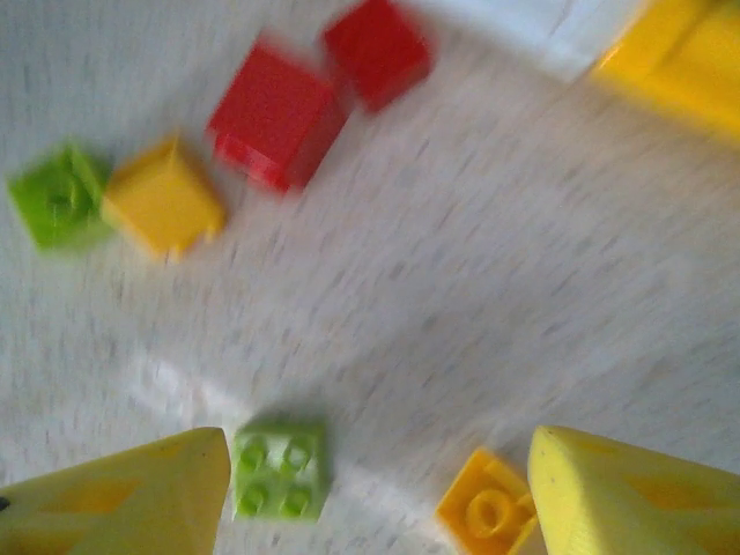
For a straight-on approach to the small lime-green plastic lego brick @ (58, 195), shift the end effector 11.9 centimeters to the left and 2.7 centimeters up.
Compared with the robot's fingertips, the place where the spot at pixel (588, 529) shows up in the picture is lower.
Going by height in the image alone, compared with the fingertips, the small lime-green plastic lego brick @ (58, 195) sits higher.
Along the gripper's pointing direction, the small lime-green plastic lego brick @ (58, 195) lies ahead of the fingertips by 9.6 centimeters.
